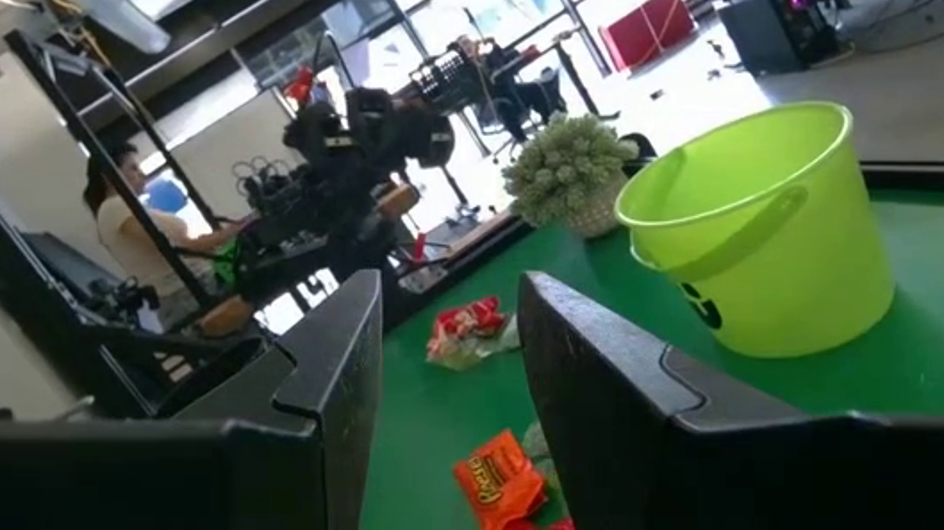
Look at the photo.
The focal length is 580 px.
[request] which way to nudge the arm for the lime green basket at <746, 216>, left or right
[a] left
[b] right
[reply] [b] right
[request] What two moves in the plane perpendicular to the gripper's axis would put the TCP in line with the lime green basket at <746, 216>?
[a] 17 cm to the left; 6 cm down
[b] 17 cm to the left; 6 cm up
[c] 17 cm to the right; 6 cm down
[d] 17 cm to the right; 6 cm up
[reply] [c] 17 cm to the right; 6 cm down
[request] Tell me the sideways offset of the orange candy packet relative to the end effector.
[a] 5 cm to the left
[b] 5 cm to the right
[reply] [b] 5 cm to the right
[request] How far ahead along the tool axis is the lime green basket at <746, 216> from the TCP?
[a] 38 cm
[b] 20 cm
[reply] [b] 20 cm
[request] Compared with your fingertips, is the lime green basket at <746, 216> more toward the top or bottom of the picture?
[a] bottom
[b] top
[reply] [b] top
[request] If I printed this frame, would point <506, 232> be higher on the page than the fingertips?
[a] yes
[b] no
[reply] [a] yes
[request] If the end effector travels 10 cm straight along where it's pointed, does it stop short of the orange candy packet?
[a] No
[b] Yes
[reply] [b] Yes
